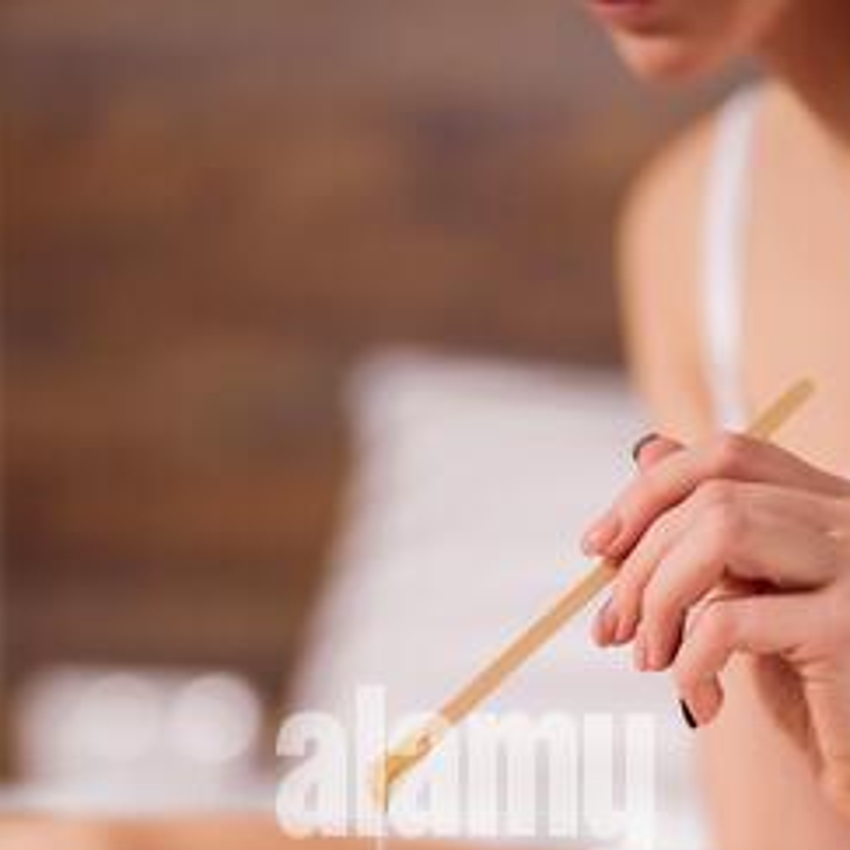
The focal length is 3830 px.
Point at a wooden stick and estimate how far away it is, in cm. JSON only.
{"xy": [540, 634], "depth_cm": 102.8}
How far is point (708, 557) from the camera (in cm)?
95.8
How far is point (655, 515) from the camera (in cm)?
98.1
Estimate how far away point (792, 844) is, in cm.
124.1
